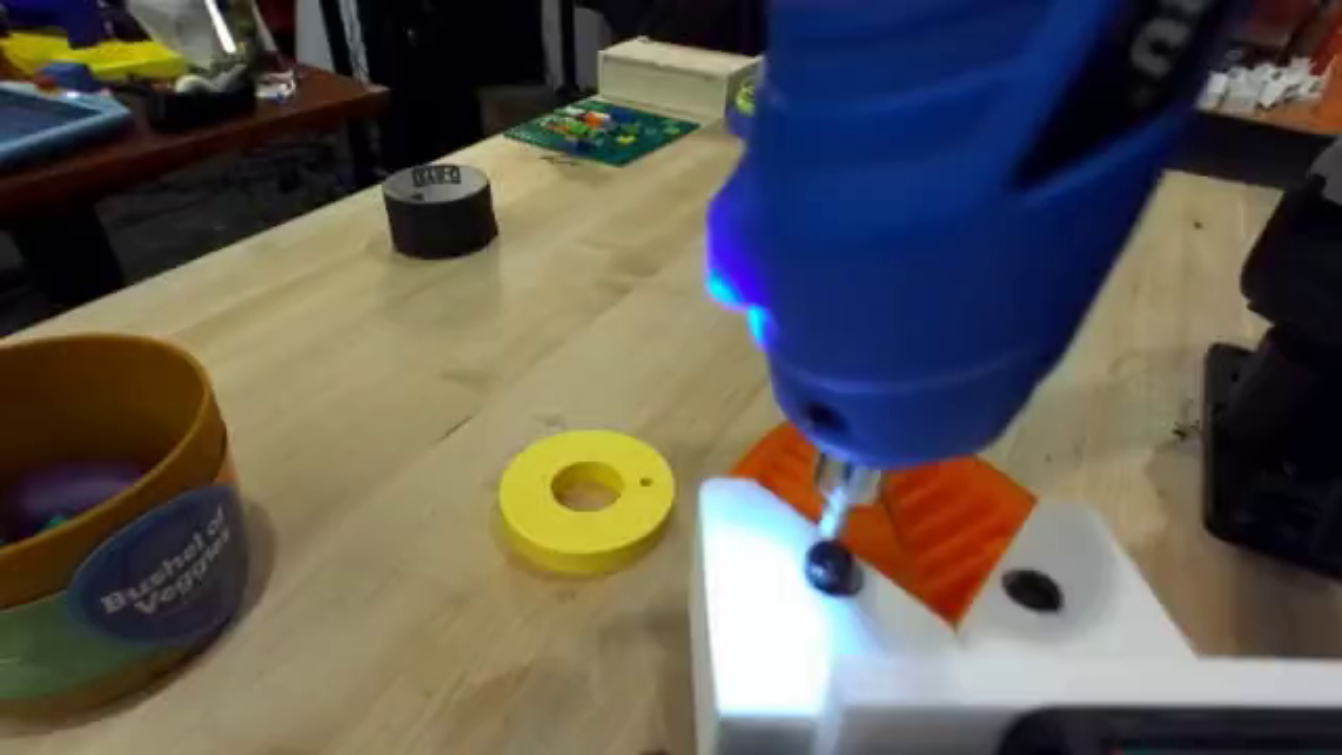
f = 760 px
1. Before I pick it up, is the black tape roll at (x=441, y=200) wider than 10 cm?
No.
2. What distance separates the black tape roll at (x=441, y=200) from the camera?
60.7 cm.
